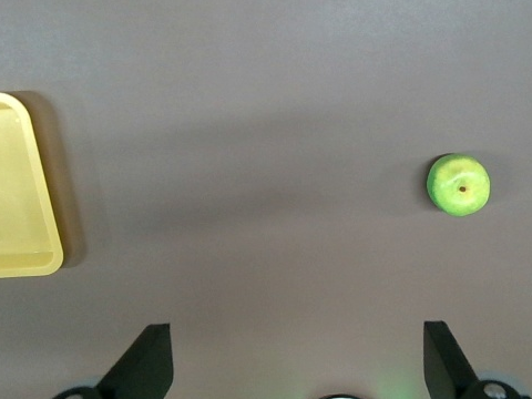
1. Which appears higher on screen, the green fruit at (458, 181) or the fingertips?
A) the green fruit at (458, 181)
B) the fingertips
A
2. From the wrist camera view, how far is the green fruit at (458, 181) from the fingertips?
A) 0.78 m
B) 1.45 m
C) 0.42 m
C
